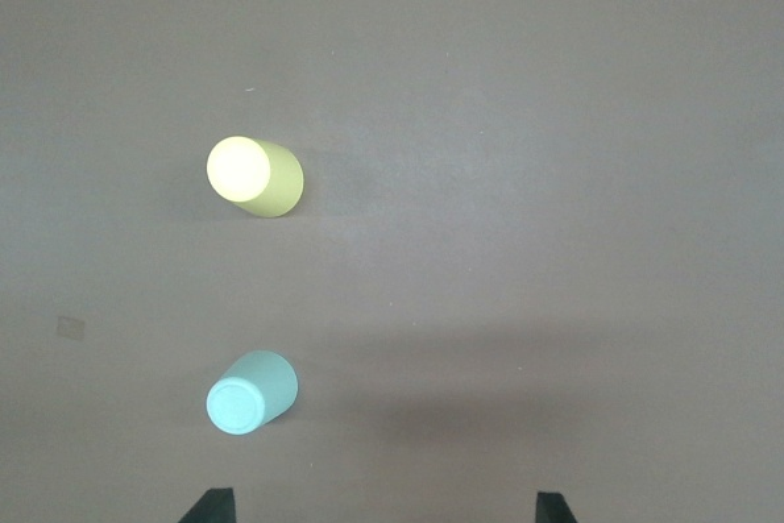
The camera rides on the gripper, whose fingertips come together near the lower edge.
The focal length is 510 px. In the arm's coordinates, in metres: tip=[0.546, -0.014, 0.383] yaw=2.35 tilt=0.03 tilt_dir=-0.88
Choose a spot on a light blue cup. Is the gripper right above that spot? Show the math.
Light blue cup: pixel (258, 387)
Where the gripper would land: (422, 332)
Error right in the picture ≈ -0.153 m
Error up in the picture ≈ -0.040 m
Picture right, in the arm's axes = (cos(yaw), sin(yaw)) = (cos(2.35), sin(2.35)) = (-0.703, 0.711)
Picture up, in the arm's axes = (-sin(yaw), cos(yaw)) = (-0.711, -0.703)
Move = error right · picture right + error up · picture up = -0.153 · (-0.703, 0.711) + (-0.040) · (-0.711, -0.703) = (0.136, -0.081) m
Target = tip + move = (0.546, -0.014) + (0.136, -0.081) = (0.682, -0.095) m
Distance to move = √(0.136² + (-0.081)²) = 0.158 m
Lined up (within 0.02 m)? 0.158 ≥ 0.02, so no
